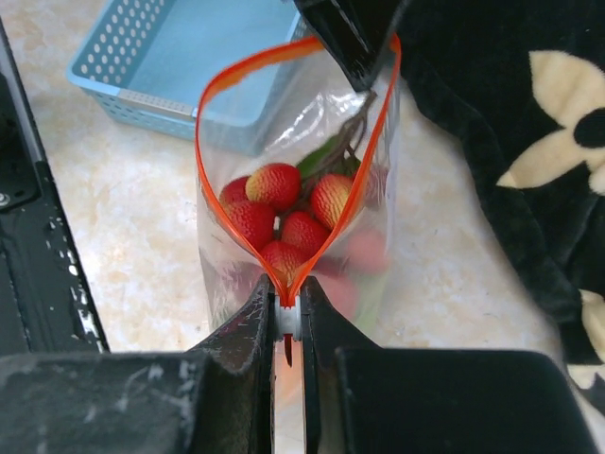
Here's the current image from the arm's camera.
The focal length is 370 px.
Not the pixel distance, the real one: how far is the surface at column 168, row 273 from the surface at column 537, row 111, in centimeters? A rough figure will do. They're about 38 centimeters apart.
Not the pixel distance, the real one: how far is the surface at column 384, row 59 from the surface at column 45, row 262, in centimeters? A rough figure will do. They're about 39 centimeters apart.
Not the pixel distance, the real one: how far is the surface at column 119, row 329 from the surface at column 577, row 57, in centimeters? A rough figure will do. They're about 48 centimeters apart.
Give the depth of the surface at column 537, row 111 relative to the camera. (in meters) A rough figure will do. It's roughly 0.32 meters from the lens.
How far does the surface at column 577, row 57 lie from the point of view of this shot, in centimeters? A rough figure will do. The depth is 30 centimeters.
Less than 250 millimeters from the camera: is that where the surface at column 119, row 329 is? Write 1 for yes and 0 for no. 0
